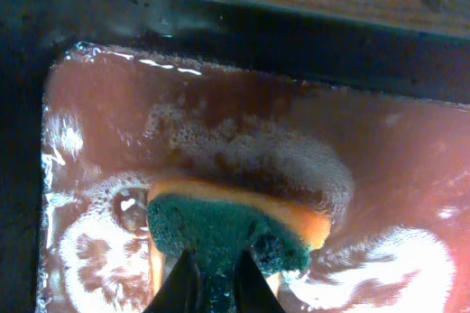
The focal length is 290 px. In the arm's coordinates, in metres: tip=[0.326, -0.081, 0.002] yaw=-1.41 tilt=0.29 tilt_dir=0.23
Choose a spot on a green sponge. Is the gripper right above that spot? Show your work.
Green sponge: at (216, 228)
Spot straight below the gripper: (211, 266)
Gap right in the image ≈ 0.002 m
Gap up in the image ≈ 0.017 m
Image right, in the arm's axes = (cos(yaw), sin(yaw)) = (cos(-1.41), sin(-1.41)) = (0.160, -0.987)
Image up, in the arm's axes = (-sin(yaw), cos(yaw)) = (0.987, 0.160)
Move = gap right * image right + gap up * image up = 0.002 * (0.160, -0.987) + 0.017 * (0.987, 0.160) = (0.017, 0.001) m
Target = tip + move = (0.326, -0.081) + (0.017, 0.001) = (0.343, -0.080) m
Length of the move = sqrt(0.017^2 + 0.001^2) = 0.017 m
Lined up (within 0.02 m)? 0.017 < 0.02, so yes
